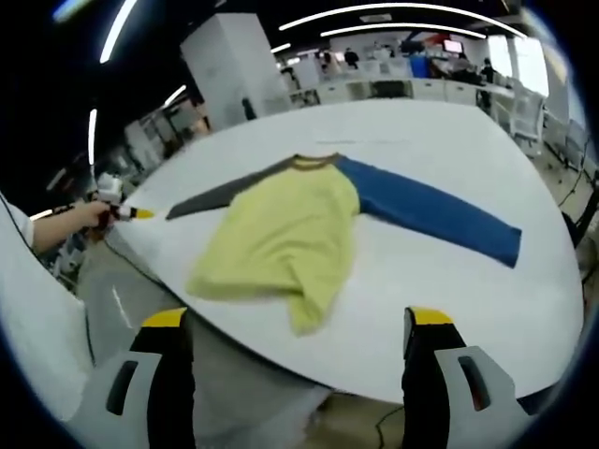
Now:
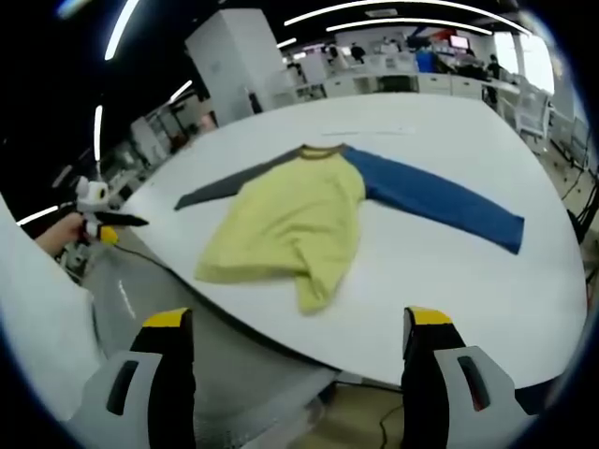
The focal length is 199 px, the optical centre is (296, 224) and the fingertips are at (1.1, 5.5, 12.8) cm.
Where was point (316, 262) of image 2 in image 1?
[310, 280]
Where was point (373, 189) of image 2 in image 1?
[368, 202]
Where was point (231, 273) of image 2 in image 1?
[223, 290]
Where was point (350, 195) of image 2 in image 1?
[344, 209]
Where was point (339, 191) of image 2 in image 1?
[333, 204]
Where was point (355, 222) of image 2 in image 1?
[349, 238]
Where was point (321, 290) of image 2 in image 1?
[314, 310]
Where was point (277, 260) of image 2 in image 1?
[270, 277]
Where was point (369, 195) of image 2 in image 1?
[363, 209]
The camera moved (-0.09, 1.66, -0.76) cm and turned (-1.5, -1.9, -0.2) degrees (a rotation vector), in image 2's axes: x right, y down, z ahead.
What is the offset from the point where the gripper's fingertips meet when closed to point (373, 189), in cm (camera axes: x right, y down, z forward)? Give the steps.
In image 1: (368, 202)
Lens distortion: small
Corrected for the turn = (368, 202) rotated by (1.5, 1.9, 0.2) degrees = (376, 197)
Shift in y = 197 - 189 = 8 px, too small to triangulate
Estimated depth: about 32.2 cm
Right of the camera: about 13.4 cm
Down from the camera: about -6.0 cm
From the fingertips = (right, down, depth) - fingertips = (13.4, -6.0, 32.2) - (1.1, 5.5, 12.8) = (12.3, -11.5, 19.4) cm
If I closed now, would that point be between the fingertips? no
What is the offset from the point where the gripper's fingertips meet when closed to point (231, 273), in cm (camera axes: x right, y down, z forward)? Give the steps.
In image 1: (223, 290)
Lens distortion: too large to triangulate
Estimated depth: about 29.6 cm
Right of the camera: about -10.2 cm
Down from the camera: about 7.8 cm
From the fingertips = (right, down, depth) - fingertips = (-10.2, 7.8, 29.6) - (1.1, 5.5, 12.8) = (-11.3, 2.3, 16.8) cm
If I closed now, would that point be between the fingertips? no
